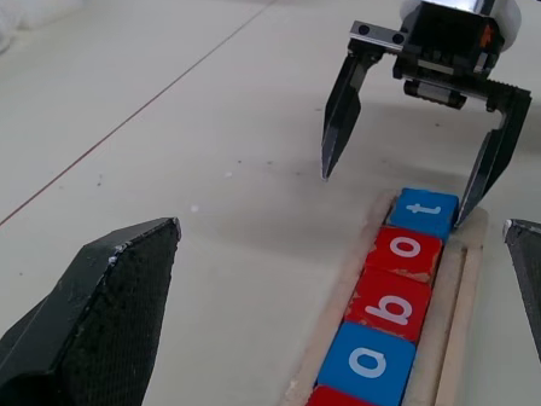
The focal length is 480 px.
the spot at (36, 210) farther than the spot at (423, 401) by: 10.1 centimetres
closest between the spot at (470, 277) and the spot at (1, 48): the spot at (470, 277)
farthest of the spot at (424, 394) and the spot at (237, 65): the spot at (237, 65)
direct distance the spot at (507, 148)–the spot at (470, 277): 6.8 centimetres
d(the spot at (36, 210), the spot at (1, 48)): 26.0 centimetres
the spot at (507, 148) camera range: 22.6 centimetres
